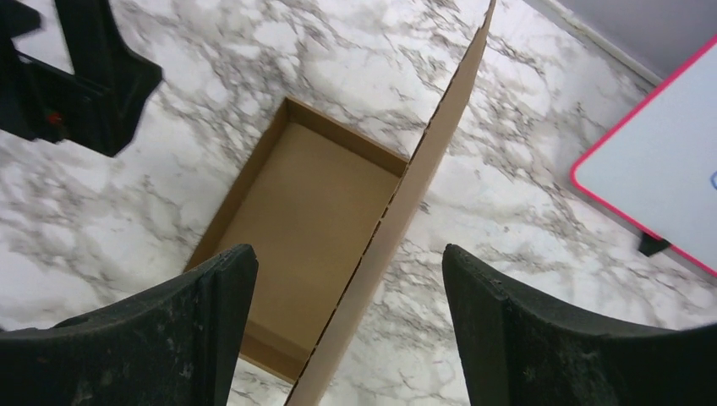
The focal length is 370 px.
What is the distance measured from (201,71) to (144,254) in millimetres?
228

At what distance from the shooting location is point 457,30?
0.489 meters

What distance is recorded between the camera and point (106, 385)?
0.063 metres

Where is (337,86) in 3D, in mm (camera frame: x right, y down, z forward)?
(-29, -149, 463)

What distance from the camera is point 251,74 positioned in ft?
1.485

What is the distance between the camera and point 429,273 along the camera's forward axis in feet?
1.480

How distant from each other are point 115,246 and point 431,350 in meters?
0.388

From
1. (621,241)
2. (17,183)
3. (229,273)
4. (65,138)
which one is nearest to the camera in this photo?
(229,273)

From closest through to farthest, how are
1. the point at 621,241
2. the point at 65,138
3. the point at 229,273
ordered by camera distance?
the point at 229,273 < the point at 65,138 < the point at 621,241

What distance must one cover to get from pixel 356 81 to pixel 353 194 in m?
0.144

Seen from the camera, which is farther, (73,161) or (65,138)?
(73,161)

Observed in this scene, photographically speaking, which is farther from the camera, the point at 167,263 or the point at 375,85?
the point at 375,85

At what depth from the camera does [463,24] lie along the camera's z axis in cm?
49.2

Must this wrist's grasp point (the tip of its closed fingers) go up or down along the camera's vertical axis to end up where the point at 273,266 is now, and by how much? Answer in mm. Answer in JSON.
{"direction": "down", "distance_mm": 53}

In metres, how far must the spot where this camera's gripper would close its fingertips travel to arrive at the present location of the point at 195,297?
0.066

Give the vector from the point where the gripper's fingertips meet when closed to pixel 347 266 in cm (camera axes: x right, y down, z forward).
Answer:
(-1.1, 5.5, 29.1)

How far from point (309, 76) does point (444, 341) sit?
367 mm

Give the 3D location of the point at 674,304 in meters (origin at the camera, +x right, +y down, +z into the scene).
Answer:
(0.417, 0.133, 0.482)

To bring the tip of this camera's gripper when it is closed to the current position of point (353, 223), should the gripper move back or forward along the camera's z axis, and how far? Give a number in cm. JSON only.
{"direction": "forward", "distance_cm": 29.7}

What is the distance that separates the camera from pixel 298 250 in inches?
17.16

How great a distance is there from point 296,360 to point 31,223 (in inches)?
13.23

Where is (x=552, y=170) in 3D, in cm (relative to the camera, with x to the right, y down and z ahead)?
(25.4, -4.6, 48.3)

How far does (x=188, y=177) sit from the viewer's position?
1.417ft

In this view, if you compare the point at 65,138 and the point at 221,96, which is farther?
the point at 221,96

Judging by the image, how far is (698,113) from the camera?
0.377 meters

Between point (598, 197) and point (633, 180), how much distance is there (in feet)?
0.138

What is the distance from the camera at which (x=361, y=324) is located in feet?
1.430
